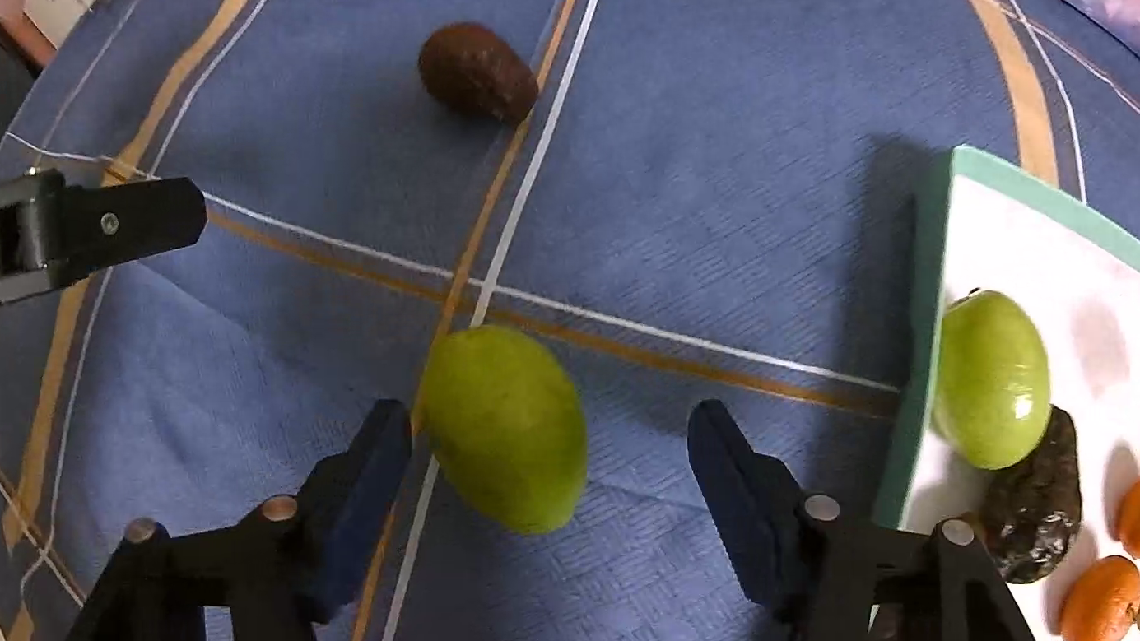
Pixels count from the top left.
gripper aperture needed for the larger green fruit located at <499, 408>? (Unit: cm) 3.5 cm
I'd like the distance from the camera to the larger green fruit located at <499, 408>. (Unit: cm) 10.5 cm
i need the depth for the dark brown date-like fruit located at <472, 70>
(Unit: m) 0.151 m
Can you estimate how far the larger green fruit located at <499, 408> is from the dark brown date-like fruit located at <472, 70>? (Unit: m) 0.106 m
